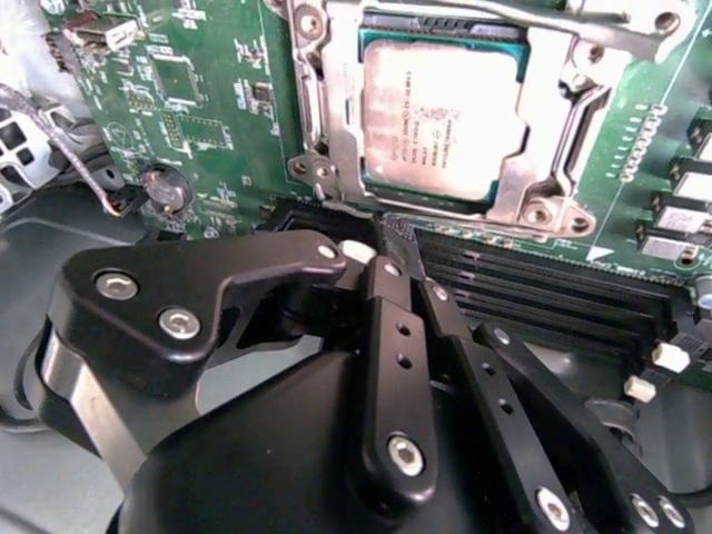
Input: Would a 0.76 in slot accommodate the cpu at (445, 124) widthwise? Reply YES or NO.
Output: NO
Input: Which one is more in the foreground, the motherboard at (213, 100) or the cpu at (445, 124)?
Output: The cpu
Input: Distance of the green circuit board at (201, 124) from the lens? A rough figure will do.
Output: Roughly 6 in
